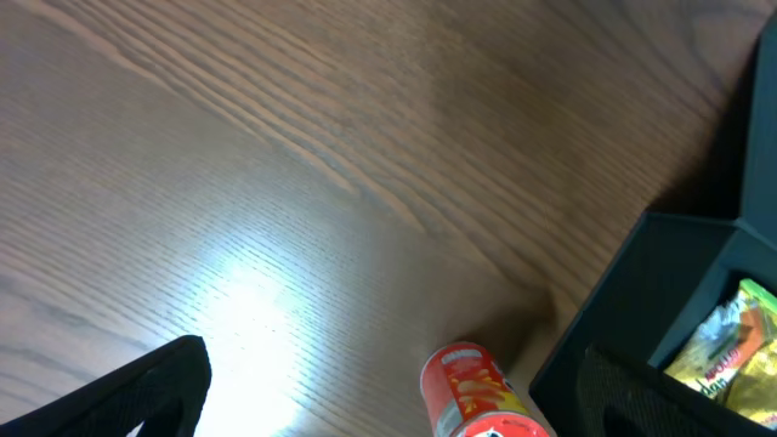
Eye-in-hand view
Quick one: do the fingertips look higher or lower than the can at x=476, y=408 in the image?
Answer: Higher
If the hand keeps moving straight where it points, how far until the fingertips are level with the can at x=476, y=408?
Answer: About 9.2 cm
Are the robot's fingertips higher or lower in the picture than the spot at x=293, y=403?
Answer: Higher
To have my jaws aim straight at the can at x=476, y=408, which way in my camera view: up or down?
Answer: Down
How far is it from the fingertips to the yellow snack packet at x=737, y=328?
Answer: About 35.2 cm
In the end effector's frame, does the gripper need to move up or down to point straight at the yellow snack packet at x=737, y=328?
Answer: Down
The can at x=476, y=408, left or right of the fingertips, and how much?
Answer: 5.2 cm right
